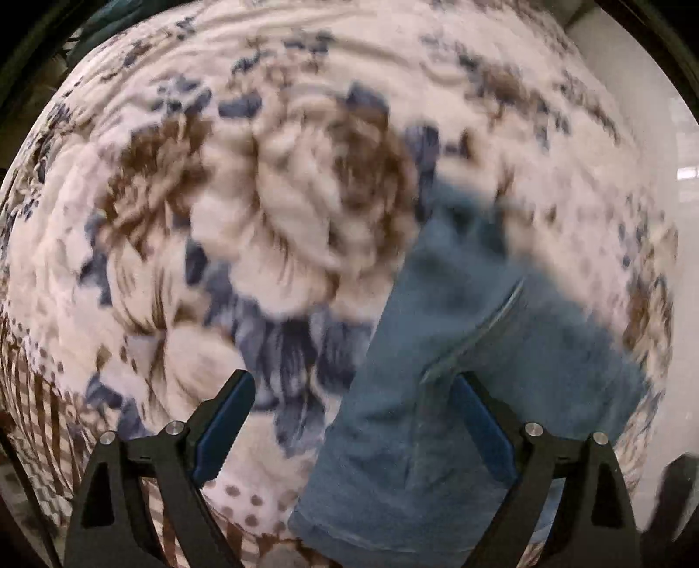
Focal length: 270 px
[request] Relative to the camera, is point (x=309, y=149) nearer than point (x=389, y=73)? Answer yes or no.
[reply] yes
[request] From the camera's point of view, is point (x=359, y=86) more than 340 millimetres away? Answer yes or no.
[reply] no
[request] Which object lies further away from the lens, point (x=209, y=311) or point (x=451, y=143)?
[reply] point (x=451, y=143)
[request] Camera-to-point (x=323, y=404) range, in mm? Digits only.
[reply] 175
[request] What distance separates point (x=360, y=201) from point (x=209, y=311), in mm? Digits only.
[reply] 136
